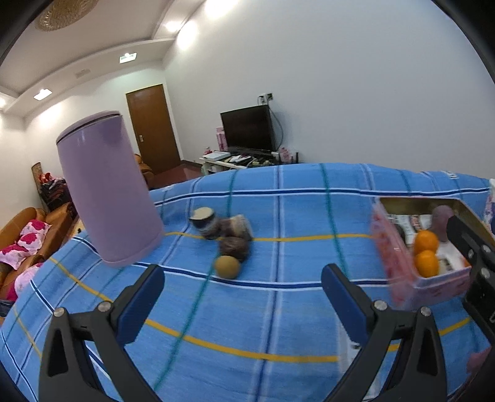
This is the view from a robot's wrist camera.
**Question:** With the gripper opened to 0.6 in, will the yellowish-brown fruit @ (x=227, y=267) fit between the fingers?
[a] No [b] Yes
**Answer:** [a] No

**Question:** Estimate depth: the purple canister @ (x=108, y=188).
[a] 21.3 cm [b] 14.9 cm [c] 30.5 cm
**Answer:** [a] 21.3 cm

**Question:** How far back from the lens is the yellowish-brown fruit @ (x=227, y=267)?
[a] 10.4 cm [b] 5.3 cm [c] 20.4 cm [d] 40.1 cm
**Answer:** [c] 20.4 cm

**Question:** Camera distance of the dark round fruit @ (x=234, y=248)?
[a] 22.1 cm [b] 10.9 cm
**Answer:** [a] 22.1 cm

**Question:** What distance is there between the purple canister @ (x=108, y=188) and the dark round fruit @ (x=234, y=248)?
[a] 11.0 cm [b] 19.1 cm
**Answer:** [b] 19.1 cm

